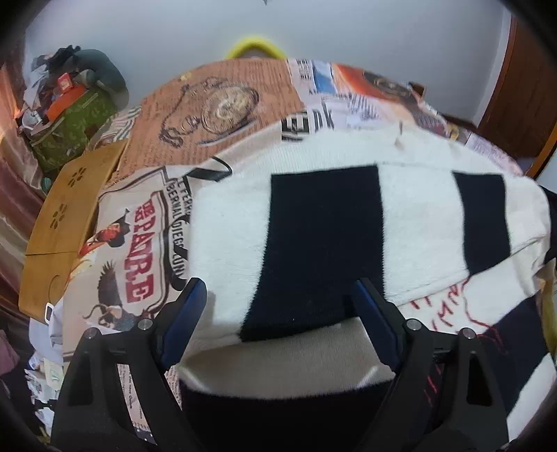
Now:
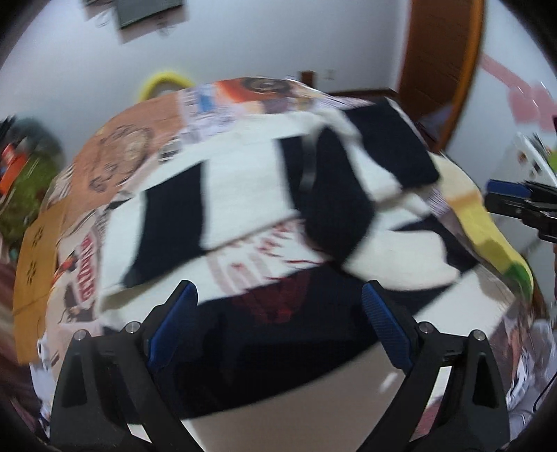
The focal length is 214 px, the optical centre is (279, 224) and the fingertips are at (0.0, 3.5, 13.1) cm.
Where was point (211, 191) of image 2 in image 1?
[387, 218]
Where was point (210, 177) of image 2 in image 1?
[385, 196]
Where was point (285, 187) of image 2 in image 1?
[463, 240]
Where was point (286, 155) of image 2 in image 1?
[464, 199]
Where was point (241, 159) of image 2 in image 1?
[420, 184]
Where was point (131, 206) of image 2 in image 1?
[244, 190]
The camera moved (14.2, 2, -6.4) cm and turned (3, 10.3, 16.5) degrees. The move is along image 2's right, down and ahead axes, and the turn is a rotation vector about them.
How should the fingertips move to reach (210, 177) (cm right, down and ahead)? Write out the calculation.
In image 1: (385, 196)
Lens distortion: too large to triangulate
Depth ≈ 25.8 cm
Right of the camera ≈ -8.7 cm
Down from the camera ≈ -5.9 cm
From the fingertips = (right, down, depth) − fingertips = (-8.7, -5.9, 25.8) − (0.0, 3.5, 13.1) = (-8.7, -9.4, 12.7) cm
Between the fingers? no
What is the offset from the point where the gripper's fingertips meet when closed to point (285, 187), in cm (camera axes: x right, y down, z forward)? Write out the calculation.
In image 1: (463, 240)
Lens distortion: too large to triangulate
Depth ≈ 24.6 cm
Right of the camera = (x − centre x) × depth / focal length = (285 − 279) × 24.6 / 214 = 0.7 cm
Down from the camera = (y − centre y) × depth / focal length = (187 − 224) × 24.6 / 214 = -4.3 cm
From the fingertips = (right, down, depth) − fingertips = (0.7, -4.3, 24.6) − (0.0, 3.5, 13.1) = (0.7, -7.8, 11.5) cm
Between the fingers? no
